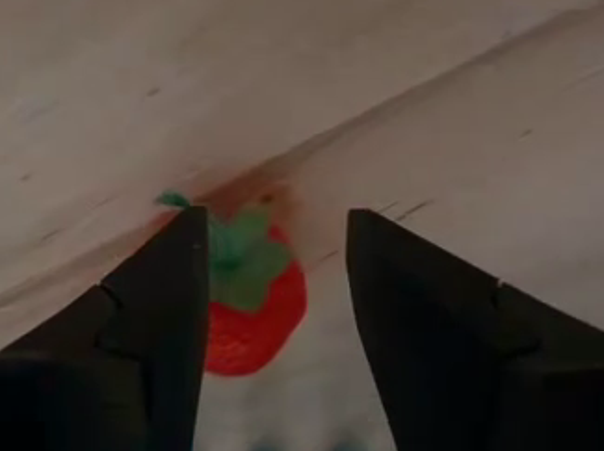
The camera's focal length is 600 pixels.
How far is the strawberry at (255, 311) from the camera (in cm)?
13.3
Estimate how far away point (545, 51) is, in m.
0.133
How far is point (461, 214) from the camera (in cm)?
15.4
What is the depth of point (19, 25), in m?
0.136
